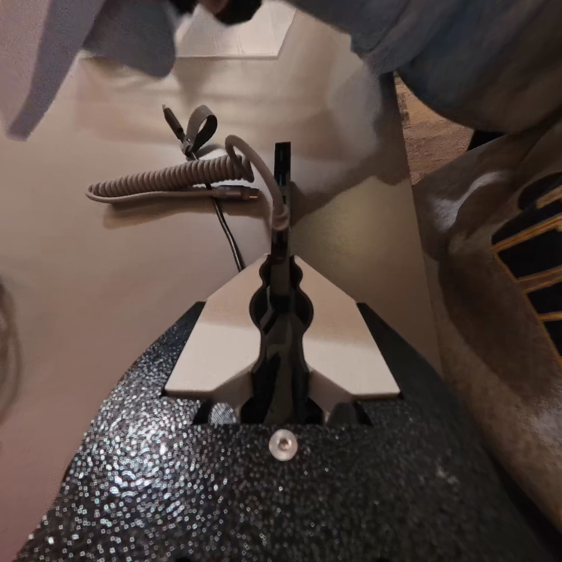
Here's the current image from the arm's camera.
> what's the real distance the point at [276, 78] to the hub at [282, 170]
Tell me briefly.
Close to 15.1cm.
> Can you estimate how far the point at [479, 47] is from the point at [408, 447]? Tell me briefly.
Straight line: 23.7cm.
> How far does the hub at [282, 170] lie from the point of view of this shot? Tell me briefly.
Roughly 15.0cm.
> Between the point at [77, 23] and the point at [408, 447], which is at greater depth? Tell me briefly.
The point at [77, 23] is the farther one.
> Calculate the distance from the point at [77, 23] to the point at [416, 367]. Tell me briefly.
roughly 15.0cm
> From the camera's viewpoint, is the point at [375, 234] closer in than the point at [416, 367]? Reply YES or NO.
NO
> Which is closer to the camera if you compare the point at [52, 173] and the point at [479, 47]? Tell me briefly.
The point at [479, 47] is nearer.
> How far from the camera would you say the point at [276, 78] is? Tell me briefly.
That's 23.0cm.
